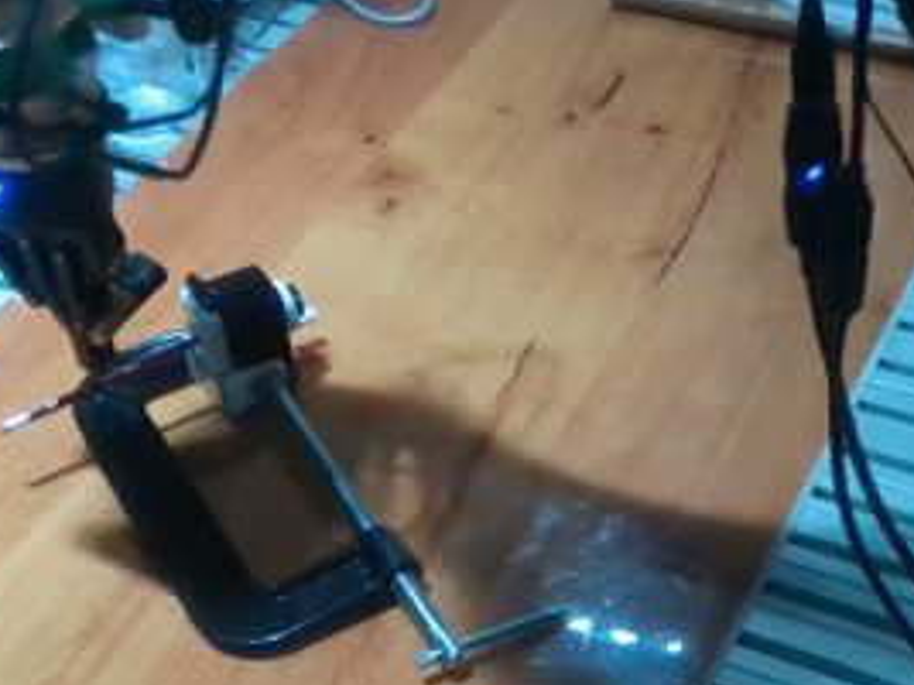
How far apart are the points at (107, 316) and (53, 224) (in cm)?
7.7
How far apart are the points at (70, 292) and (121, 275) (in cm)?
3.8
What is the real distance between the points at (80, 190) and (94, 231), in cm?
2.9
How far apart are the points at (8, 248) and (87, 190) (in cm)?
10.5
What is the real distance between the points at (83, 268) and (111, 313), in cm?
3.0
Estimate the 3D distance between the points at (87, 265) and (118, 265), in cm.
1.9
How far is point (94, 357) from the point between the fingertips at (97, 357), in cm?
2.0
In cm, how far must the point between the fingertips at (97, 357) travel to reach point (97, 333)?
3.6
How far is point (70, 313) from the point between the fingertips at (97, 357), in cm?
4.0
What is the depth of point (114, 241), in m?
0.888
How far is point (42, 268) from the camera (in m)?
0.913
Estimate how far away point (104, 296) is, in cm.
94.2
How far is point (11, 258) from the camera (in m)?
0.934
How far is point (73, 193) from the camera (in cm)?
84.7
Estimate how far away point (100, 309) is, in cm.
93.4
